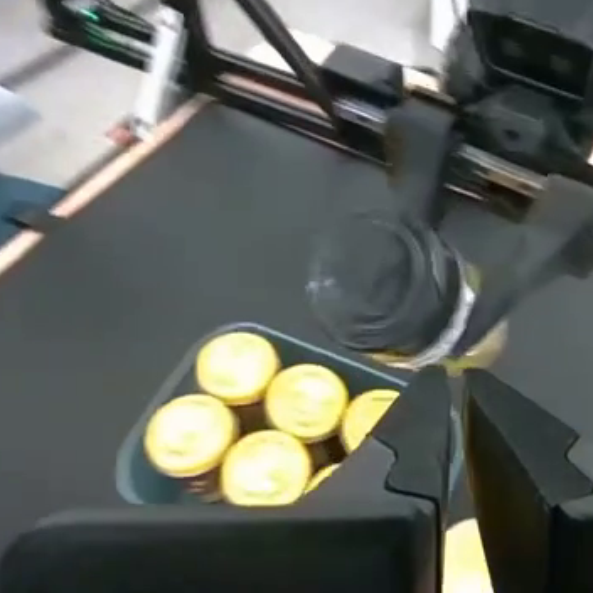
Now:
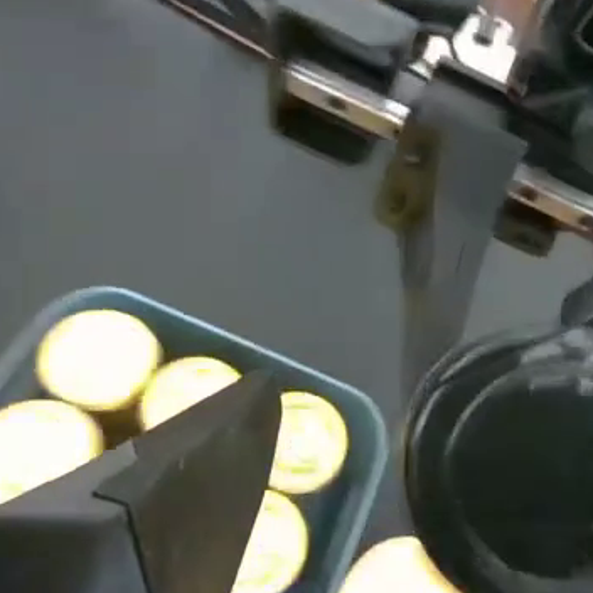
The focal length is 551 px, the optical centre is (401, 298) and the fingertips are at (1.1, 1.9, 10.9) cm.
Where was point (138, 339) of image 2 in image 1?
[263, 350]
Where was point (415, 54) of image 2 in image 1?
[401, 85]
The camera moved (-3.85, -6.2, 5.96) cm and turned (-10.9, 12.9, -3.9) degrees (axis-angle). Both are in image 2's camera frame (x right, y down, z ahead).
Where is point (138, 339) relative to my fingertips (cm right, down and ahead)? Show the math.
Match in image 1: (263, 350)
Lens distortion: small
Corrected for the turn = (263, 350) rotated by (10.9, -12.9, 3.9) degrees = (120, 230)
Shift in y = 230 - 339 = -109 px
Pixels from centre = 230 - 298 = -68 px
Depth = (focal length * move down - pixels from centre * move ahead) / shift = (551 * (-6.2) - (-68) * 5.96) / (-109) = (-3416.2 - (-405.28)) / (-109) = -3010.92 / (-109) = 27.6 cm
Right of the camera = (x - centre x) * depth / focal length = (138 - 401) * 27.6 / 551 = -13.2 cm
Down from the camera = (y - centre y) * depth / focal length = (339 - 298) * 27.6 / 551 = 2.1 cm
Offset = (right, down, depth) - fingertips = (-13.2, 2.1, 27.6) - (1.1, 1.9, 10.9) = (-14.3, 0.2, 16.7) cm
Between the fingers? no
